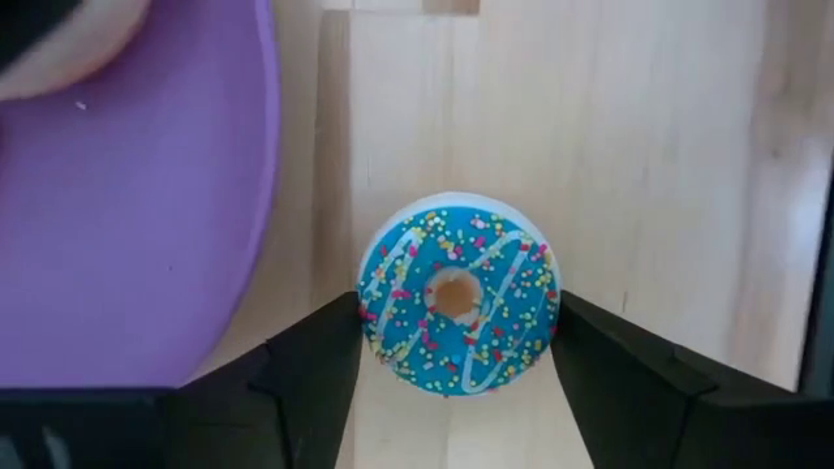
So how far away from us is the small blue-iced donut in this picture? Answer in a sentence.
Relative to the camera, the small blue-iced donut sits at a depth of 9.3cm.

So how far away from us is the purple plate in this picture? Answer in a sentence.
Relative to the camera, the purple plate sits at a depth of 11.2cm.

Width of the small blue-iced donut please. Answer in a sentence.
The span of the small blue-iced donut from edge to edge is 4.4cm.

